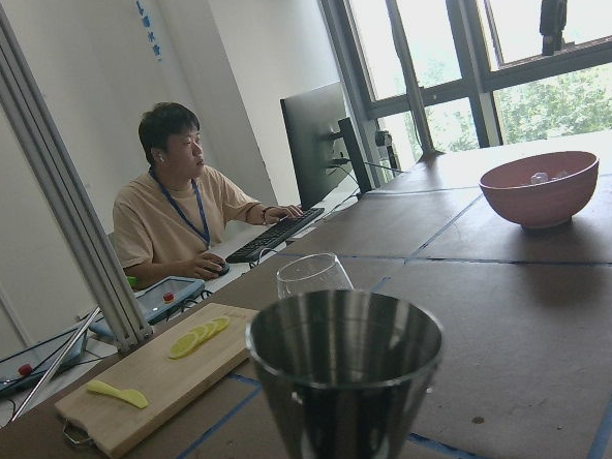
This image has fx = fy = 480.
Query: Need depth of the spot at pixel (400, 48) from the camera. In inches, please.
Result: ~61.7 in
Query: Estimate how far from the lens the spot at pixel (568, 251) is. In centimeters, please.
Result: ~74.2 cm
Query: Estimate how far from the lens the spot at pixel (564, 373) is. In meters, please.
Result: ~0.498 m
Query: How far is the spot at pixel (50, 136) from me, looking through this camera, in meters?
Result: ~0.821 m
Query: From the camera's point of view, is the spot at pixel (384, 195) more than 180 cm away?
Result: No
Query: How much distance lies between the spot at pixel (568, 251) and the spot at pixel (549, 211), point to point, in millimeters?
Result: ~91 mm
